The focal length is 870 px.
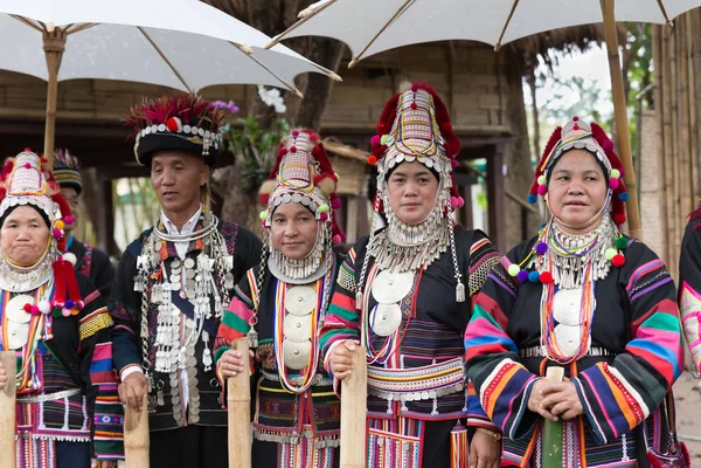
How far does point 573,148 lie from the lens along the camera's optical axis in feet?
10.2

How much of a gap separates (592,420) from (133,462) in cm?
184

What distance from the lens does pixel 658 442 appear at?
2.95 meters

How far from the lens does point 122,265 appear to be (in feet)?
13.3

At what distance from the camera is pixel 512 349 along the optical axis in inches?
120

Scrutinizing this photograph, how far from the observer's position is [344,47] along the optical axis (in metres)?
7.67

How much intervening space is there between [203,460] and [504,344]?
1.59 m

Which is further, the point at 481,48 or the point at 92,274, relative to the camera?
the point at 481,48

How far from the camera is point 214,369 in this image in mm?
3855

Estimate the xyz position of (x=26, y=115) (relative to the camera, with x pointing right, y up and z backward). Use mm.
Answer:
(-3188, 1166, -8508)

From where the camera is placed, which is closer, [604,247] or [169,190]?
[604,247]

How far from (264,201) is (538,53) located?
7463 mm

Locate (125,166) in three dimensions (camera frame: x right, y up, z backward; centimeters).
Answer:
(-300, 90, -1154)

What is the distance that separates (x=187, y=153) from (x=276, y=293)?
2.74 feet

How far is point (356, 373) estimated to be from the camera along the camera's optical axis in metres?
3.17

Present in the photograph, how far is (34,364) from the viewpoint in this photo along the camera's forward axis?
3703 mm

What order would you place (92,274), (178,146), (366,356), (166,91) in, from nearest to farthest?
1. (366,356)
2. (178,146)
3. (92,274)
4. (166,91)

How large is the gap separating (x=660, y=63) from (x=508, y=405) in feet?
17.1

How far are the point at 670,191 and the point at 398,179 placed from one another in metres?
4.41

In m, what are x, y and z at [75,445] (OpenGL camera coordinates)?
(-1.20, -0.92, -3.78)

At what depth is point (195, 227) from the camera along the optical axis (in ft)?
13.4

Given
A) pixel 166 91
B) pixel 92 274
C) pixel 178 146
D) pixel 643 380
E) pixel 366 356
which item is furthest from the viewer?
pixel 166 91

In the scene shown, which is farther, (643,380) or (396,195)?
(396,195)
